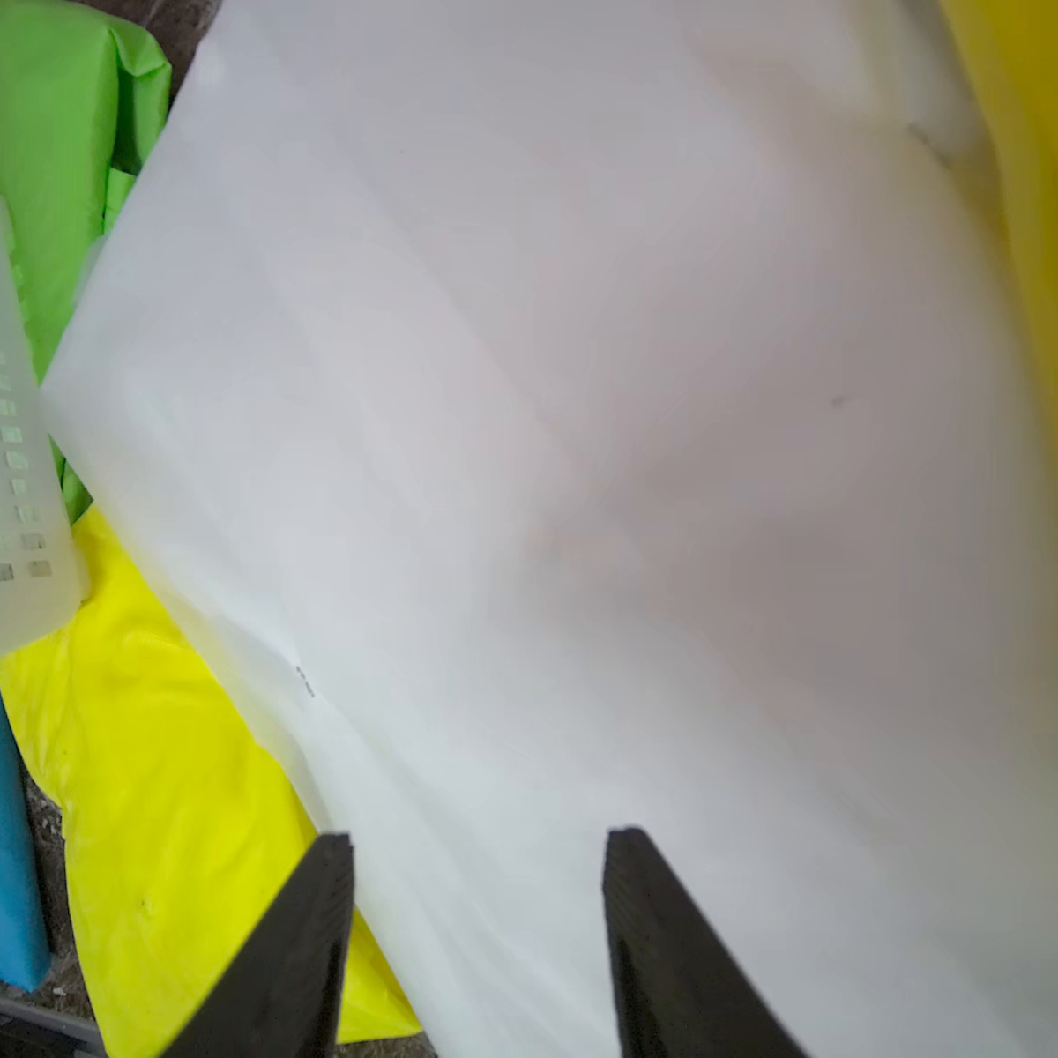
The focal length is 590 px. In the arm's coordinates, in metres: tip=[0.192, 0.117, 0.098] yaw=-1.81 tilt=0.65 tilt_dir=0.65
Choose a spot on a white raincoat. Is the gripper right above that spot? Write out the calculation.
White raincoat: pixel (546, 412)
Going straight down, the gripper lands at: (596, 734)
Offset right in the picture ≈ -0.011 m
Offset up in the picture ≈ 0.074 m
Picture right, in the arm's axes = (cos(yaw), sin(yaw)) = (cos(-1.81), sin(-1.81)) = (-0.237, -0.972)
Picture up, in the arm's axes = (-sin(yaw), cos(yaw)) = (0.972, -0.237)
Move = offset right × picture right + offset up × picture up = -0.011 × (-0.237, -0.972) + 0.074 × (0.972, -0.237) = (0.075, -0.007) m
Goal = tip + move = (0.192, 0.117) + (0.075, -0.007) = (0.267, 0.110) m
Distance to move = √(0.075² + (-0.007)²) = 0.075 m
Lined up (within 0.02 m)? 0.075 ≥ 0.02, so no
